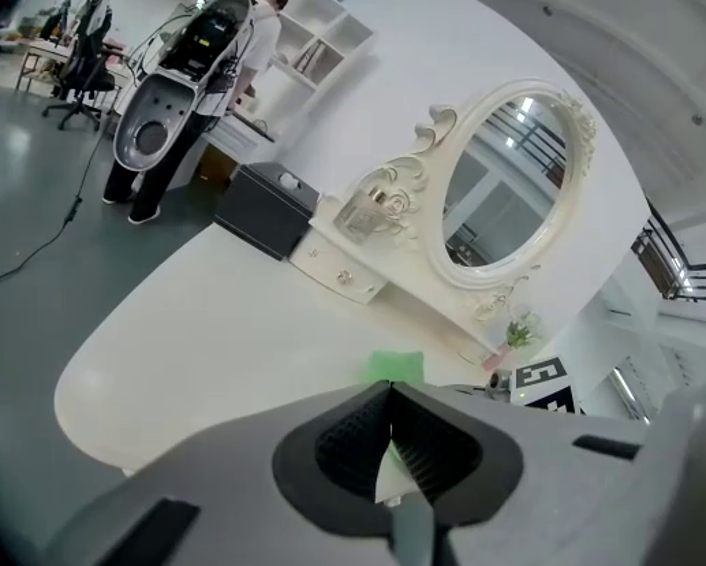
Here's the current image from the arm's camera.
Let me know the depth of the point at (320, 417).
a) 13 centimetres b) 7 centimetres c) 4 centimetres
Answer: b
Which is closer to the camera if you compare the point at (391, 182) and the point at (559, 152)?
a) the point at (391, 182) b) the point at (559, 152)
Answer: a
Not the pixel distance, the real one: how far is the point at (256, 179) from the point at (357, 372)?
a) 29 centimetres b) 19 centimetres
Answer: a
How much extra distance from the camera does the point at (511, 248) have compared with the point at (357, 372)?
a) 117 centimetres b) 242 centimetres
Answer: b
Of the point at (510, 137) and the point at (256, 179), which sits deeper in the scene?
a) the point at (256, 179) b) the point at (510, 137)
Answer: b
